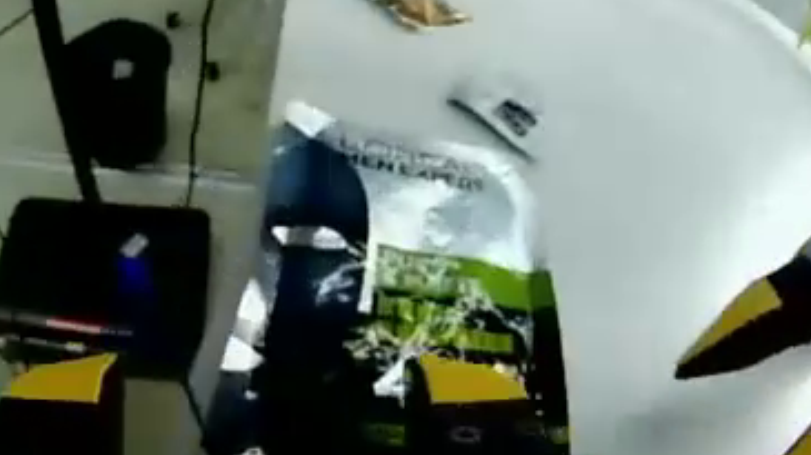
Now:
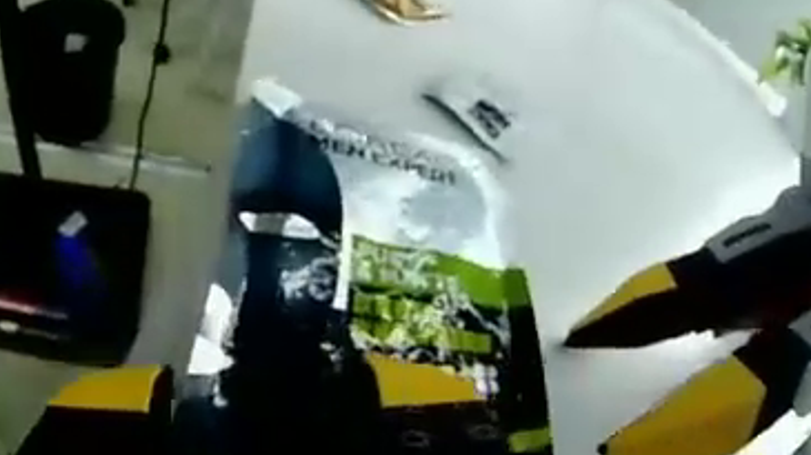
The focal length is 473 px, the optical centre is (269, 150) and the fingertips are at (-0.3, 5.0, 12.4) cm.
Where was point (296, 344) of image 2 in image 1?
[322, 345]
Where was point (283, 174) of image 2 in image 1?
[313, 190]
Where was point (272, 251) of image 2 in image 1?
[303, 262]
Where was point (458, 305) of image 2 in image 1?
[480, 306]
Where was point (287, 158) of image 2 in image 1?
[317, 175]
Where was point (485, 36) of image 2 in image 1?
[509, 34]
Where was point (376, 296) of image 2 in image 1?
[399, 299]
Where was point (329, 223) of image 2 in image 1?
[356, 233]
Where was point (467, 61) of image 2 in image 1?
[492, 61]
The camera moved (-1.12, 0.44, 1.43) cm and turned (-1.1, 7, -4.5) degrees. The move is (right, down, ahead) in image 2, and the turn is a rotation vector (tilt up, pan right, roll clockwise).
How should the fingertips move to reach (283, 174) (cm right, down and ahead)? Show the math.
In image 1: (313, 190)
Lens distortion: small
Corrected for the turn = (313, 190) rotated by (1.1, -7, 4.5) degrees = (252, 182)
Parallax in x = 252 − 283 = -31 px
Pixels from centre = 252 − 269 = -17 px
Depth = (focal length × move right − pixels from centre × move ahead) / parallax = (473 × (-1.12) − (-17) × 1.43) / (-31) = (-529.76 − (-24.31)) / (-31) = -505.45 / (-31) = 16.3 cm
Right of the camera = (x − centre x) × depth / focal length = (283 − 269) × 16.3 / 473 = 0.5 cm
Down from the camera = (y − centre y) × depth / focal length = (174 − 150) × 16.3 / 473 = 0.8 cm
From the fingertips = (right, down, depth) − fingertips = (0.5, 0.8, 16.3) − (-0.3, 5.0, 12.4) = (0.8, -4.2, 3.9) cm
Between the fingers? no
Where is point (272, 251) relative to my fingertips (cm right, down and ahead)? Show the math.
In image 1: (303, 262)
Lens distortion: small
Corrected for the turn = (303, 262) rotated by (1.1, -7, 4.5) degrees = (237, 252)
Parallax in x = 237 − 272 = -35 px
Pixels from centre = 237 − 269 = -32 px
Depth = (focal length × move right − pixels from centre × move ahead) / parallax = (473 × (-1.12) − (-32) × 1.43) / (-35) = (-529.76 − (-45.76)) / (-35) = -484 / (-35) = 13.8 cm
Right of the camera = (x − centre x) × depth / focal length = (272 − 269) × 13.8 / 473 = 0.1 cm
Down from the camera = (y − centre y) × depth / focal length = (251 − 150) × 13.8 / 473 = 2.9 cm
From the fingertips = (right, down, depth) − fingertips = (0.1, 2.9, 13.8) − (-0.3, 5.0, 12.4) = (0.4, -2.1, 1.4) cm
Between the fingers? no
